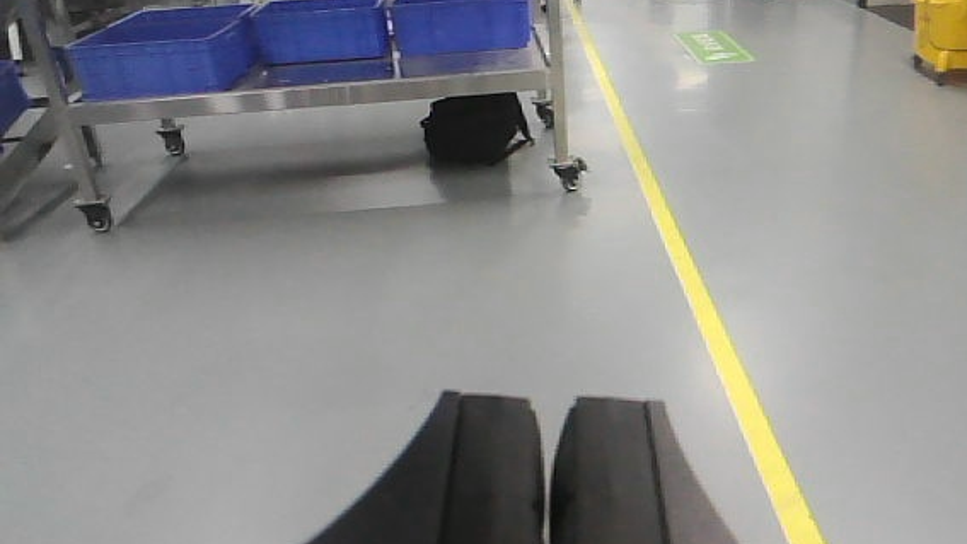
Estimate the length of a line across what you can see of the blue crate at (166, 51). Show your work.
Real span ≈ 50.9 cm
Endpoints: (71, 59), (254, 45)
Span in the image = √((254 - 71)² + (59 - 45)²) = 184 px
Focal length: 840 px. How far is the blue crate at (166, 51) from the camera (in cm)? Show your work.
Depth = focal length × real span / span in the image = 840 × 50.9 / 184 = 232.4 cm
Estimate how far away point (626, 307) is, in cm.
194.1
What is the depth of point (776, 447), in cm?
146.2
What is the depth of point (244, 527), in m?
1.356
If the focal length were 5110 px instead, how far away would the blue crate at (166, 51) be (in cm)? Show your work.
Depth = focal length × real span / span in the image = 5110 × 50.9 / 184 = 1413.6 cm
